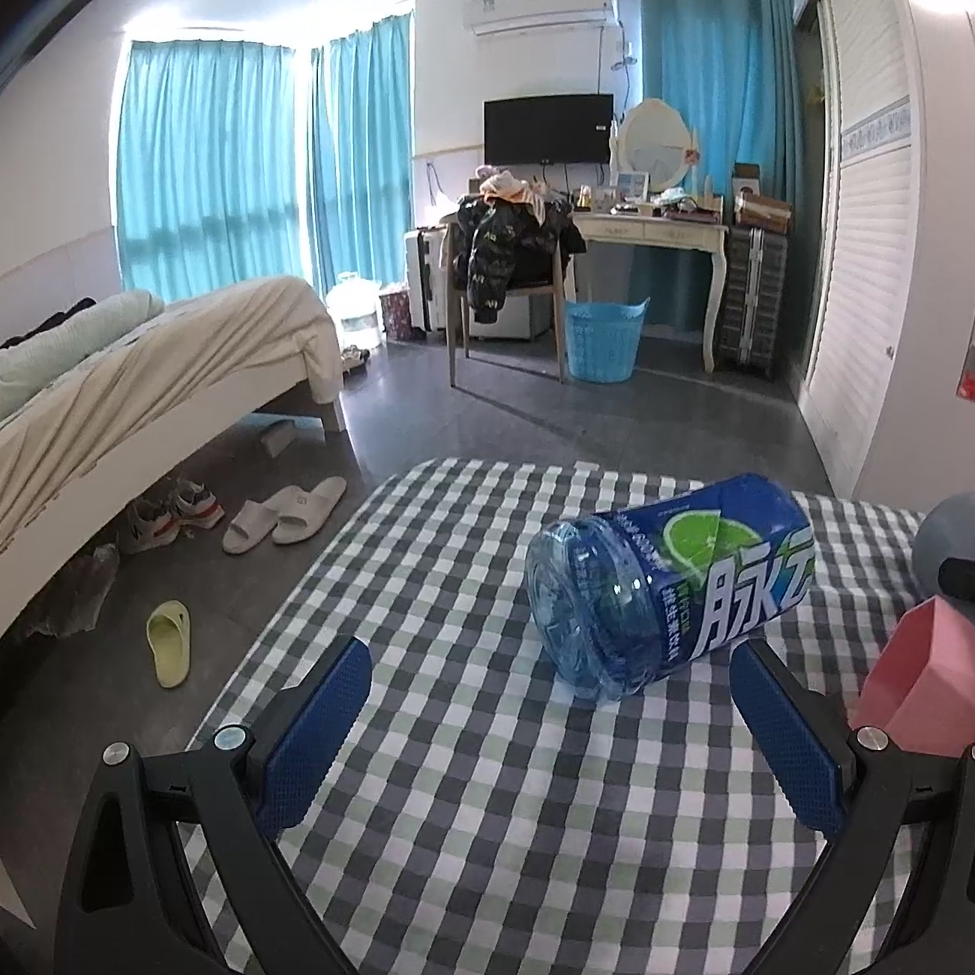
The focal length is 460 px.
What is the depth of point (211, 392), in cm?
97.0
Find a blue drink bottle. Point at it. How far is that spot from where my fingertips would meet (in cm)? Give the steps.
Where the fingertips would meet: at (549, 635), depth ≈ 13.1 cm
Blue drink bottle: at (672, 586), depth ≈ 14.5 cm
Ahead = object depth − fingertip depth = 14.5 − 13.1 = 1.4 cm
Right of the fingertips ≈ 4.0 cm
Down from the fingertips ≈ -1.2 cm
Total distance = √(ahead² + right² + down²) = √(1.4² + 4.0² + (-1.2)²) = 4.4 cm
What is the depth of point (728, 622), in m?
0.161
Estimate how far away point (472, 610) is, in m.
0.216
